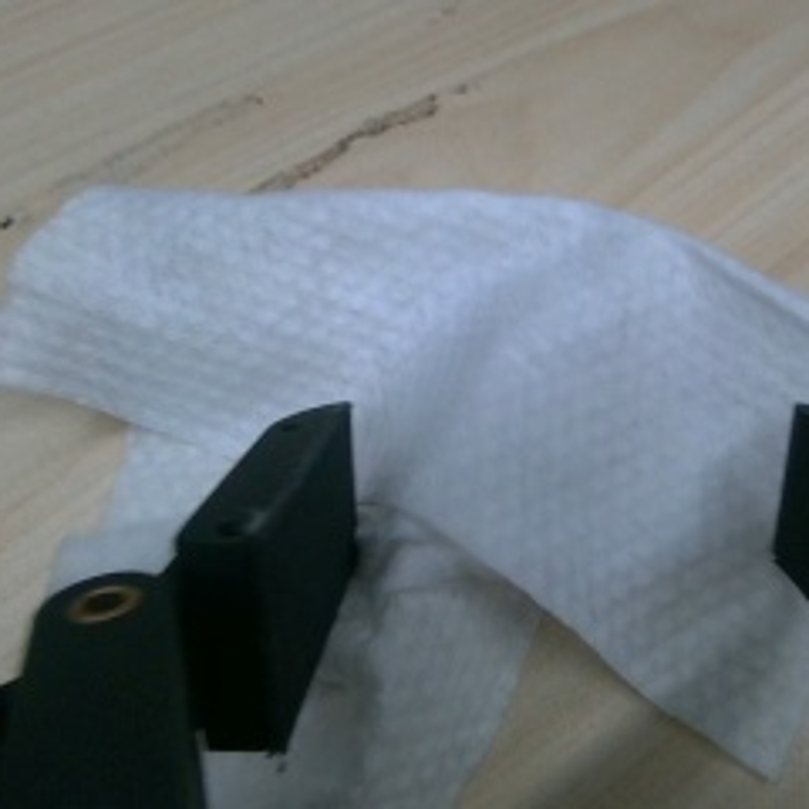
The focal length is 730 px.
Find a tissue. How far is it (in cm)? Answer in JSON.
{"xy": [517, 439], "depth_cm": 10.7}
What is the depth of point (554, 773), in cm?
9.9
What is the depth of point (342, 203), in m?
0.119
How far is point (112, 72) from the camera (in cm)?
16.0
